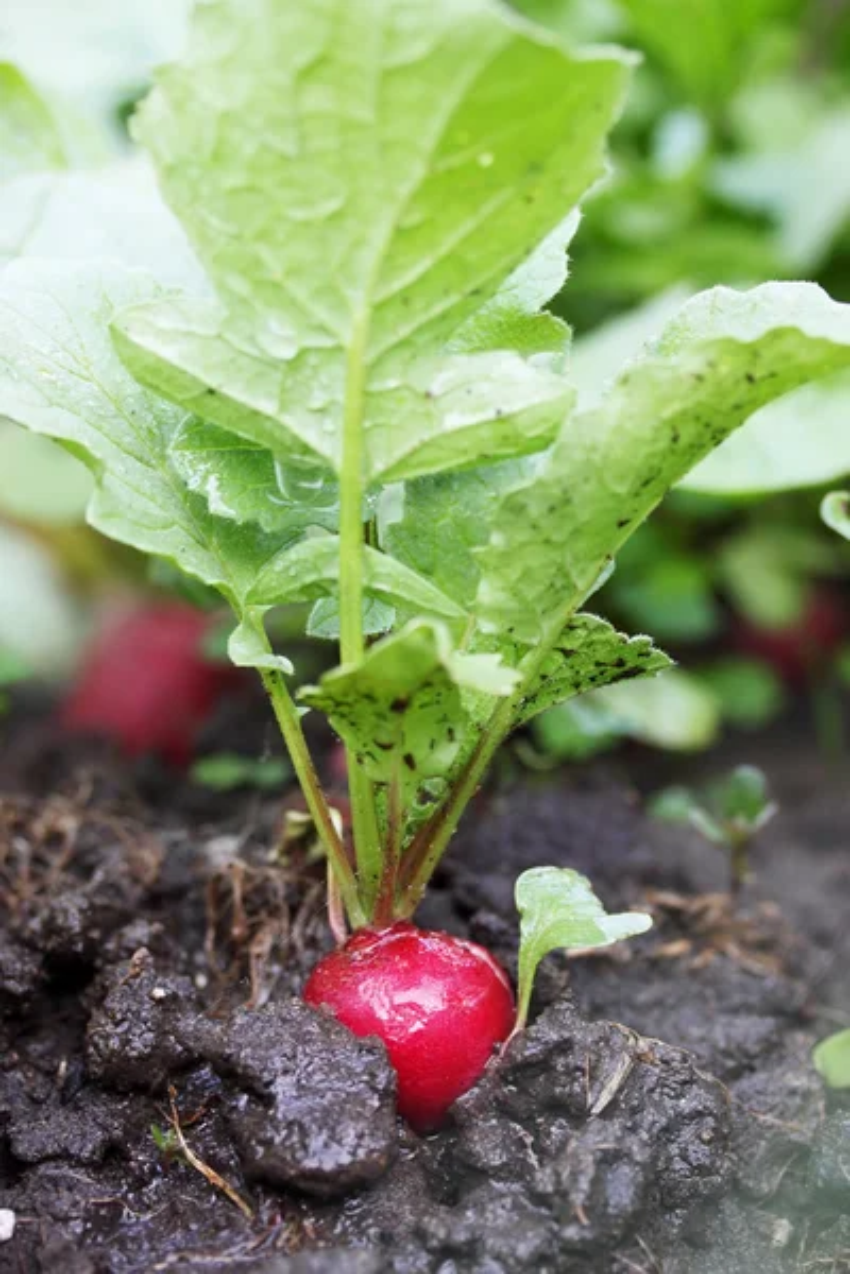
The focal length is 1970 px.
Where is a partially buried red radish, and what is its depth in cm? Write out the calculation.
Location: (419, 1009)
Endpoints: (349, 939), (483, 1071)
Span in pixels = √((483 - 349)² + (1071 - 939)²) = 188 px
Physical span ≈ 2.7 cm
Distance from the camera = focal length × physical span / span in pixels = 1970 × 2.7 / 188 = 28.3 cm
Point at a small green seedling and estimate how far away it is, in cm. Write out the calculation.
Location: (723, 814)
Endpoints: (657, 795), (761, 827)
Span in pixels = √((761 - 657)² + (827 - 795)²) = 109 px
Physical span ≈ 2.0 cm
Distance from the camera = focal length × physical span / span in pixels = 1970 × 2.0 / 109 = 36.1 cm
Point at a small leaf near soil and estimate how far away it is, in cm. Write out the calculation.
Location: (564, 922)
Endpoints: (519, 956), (596, 897)
Span in pixels = √((596 - 519)² + (956 - 897)²) = 97 px
Physical span ≈ 1.4 cm
Distance from the camera = focal length × physical span / span in pixels = 1970 × 1.4 / 97 = 28.4 cm
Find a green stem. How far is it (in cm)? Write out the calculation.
Location: (358, 608)
Endpoints: (353, 328), (366, 914)
Span in pixels = √((366 - 353)² + (914 - 328)²) = 586 px
Physical span ≈ 8.0 cm
Distance from the camera = focal length × physical span / span in pixels = 1970 × 8.0 / 586 = 26.9 cm
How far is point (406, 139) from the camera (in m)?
0.25
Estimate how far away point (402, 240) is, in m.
0.26
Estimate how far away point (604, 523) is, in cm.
27.2
